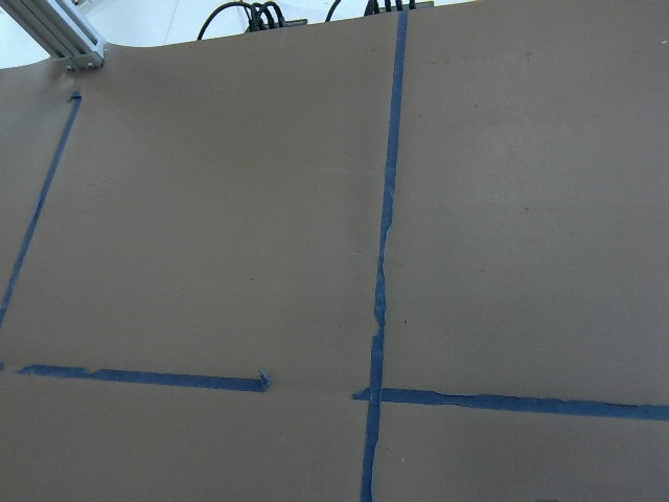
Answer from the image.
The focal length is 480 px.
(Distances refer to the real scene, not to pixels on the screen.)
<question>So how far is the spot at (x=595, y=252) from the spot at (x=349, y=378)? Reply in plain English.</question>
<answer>The distance is about 212 mm.</answer>
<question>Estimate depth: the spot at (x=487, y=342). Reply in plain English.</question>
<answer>The spot at (x=487, y=342) sits about 363 mm away.</answer>
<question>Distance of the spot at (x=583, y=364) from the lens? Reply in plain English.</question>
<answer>Approximately 341 mm.</answer>
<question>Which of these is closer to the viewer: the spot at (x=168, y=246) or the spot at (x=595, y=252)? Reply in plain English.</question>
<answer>The spot at (x=595, y=252), I think.</answer>
